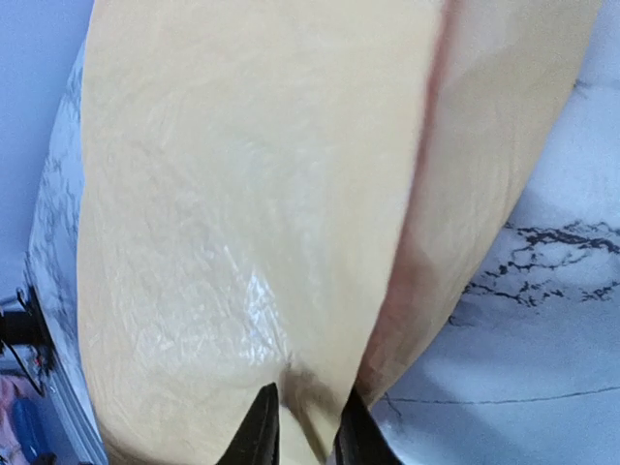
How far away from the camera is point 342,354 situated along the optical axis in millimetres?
99

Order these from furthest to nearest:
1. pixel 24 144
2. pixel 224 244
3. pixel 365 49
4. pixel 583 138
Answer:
pixel 24 144, pixel 224 244, pixel 365 49, pixel 583 138

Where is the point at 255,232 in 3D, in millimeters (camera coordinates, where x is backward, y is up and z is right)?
(-119, -1, -17)

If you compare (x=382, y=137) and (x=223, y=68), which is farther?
(x=223, y=68)

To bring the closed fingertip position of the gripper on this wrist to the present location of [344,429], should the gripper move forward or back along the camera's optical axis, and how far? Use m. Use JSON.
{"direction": "back", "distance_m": 0.019}

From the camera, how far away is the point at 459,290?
0.300 ft

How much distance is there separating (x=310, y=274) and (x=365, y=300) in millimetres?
20

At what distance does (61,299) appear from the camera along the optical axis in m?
0.331

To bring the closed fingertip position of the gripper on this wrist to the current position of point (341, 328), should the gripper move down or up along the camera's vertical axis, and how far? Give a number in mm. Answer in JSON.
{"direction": "up", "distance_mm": 21}

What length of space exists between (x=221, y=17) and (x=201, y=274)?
0.116 m

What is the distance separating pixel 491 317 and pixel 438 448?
0.048m

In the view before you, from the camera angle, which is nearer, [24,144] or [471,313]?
[471,313]

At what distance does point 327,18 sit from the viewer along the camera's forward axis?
106 millimetres

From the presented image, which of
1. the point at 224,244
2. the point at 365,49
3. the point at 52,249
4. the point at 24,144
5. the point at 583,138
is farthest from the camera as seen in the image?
the point at 24,144

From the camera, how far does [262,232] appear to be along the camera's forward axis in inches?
4.64

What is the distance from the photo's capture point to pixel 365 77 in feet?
0.326

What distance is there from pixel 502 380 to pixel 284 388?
0.073 metres

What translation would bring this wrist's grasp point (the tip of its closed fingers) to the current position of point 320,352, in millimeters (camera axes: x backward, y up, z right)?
(-9, 12, 5)

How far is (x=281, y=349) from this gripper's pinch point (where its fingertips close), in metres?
0.022

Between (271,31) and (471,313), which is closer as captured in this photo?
(471,313)

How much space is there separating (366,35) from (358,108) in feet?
0.090

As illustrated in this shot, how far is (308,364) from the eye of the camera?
10.5 centimetres

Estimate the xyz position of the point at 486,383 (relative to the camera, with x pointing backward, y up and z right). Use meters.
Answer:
(-0.084, -0.047, 0.057)

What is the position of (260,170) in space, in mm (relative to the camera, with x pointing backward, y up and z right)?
(-119, 22, -15)

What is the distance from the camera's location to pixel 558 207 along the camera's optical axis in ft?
0.255

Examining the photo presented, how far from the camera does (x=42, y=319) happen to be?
40.0 centimetres

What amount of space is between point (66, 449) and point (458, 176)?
61.4 cm
